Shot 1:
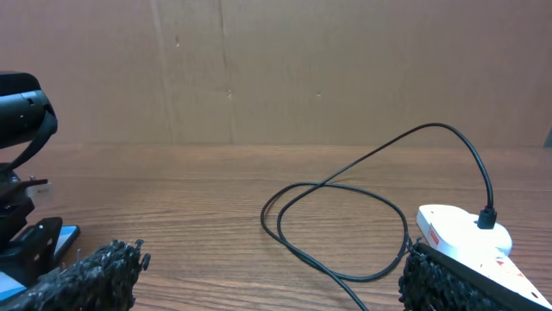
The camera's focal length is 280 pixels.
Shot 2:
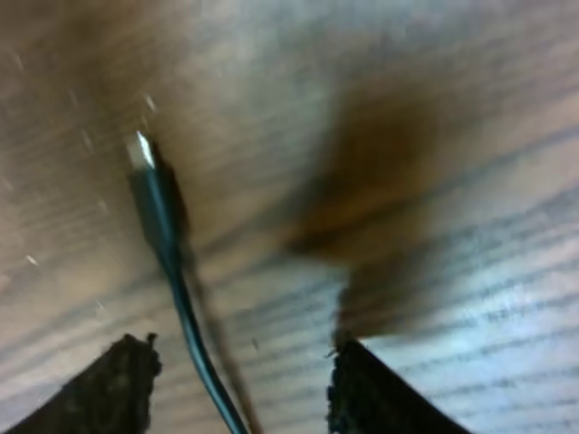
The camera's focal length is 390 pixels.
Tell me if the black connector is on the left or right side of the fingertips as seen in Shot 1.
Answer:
Right
